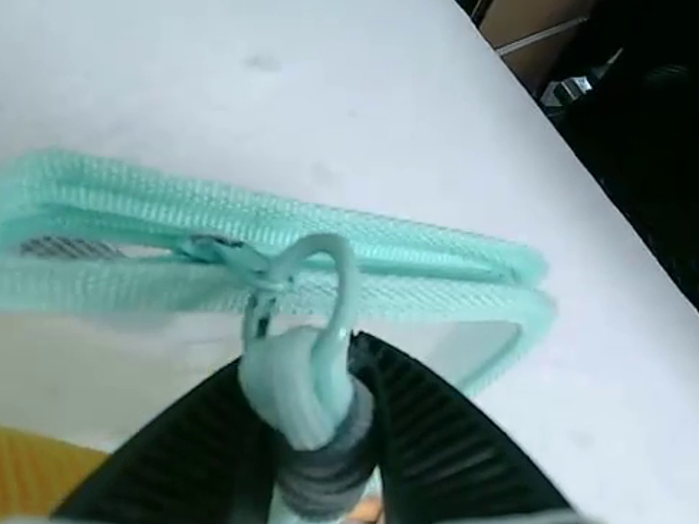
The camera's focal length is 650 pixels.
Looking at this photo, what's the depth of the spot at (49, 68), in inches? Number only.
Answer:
15.1
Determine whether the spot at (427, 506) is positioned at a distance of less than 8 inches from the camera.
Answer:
yes
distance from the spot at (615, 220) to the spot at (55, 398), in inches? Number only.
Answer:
16.5
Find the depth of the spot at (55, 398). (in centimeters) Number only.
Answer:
29.8
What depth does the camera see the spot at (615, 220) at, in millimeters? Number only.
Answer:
514
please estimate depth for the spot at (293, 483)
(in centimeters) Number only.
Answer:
11.0
